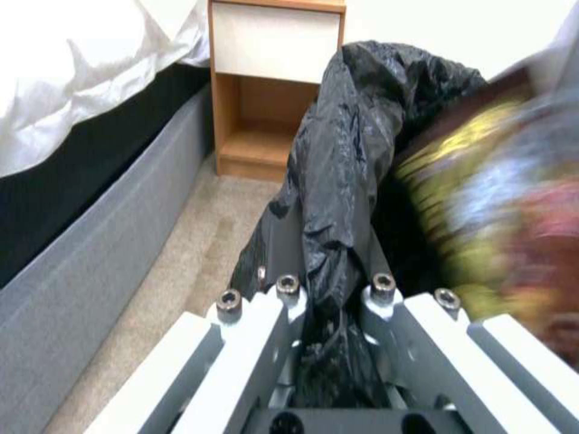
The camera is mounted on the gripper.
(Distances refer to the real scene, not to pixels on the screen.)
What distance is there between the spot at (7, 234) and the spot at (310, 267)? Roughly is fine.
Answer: Around 52cm, point to point.
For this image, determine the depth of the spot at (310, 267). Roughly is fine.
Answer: 10cm or so.
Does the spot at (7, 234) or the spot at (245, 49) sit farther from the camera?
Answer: Probably the spot at (245, 49).
